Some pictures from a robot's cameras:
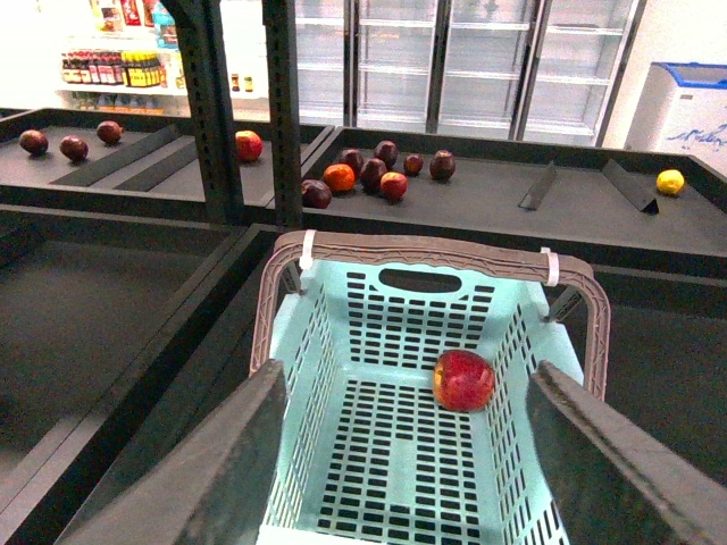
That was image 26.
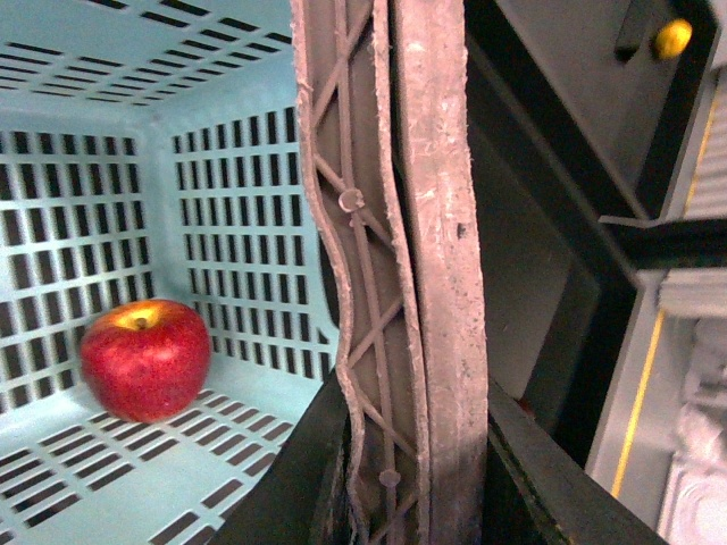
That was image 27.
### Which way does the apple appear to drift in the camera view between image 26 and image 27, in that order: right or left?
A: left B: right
A

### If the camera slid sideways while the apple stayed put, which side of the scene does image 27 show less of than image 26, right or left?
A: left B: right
A

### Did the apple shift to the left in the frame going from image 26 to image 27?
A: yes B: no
A

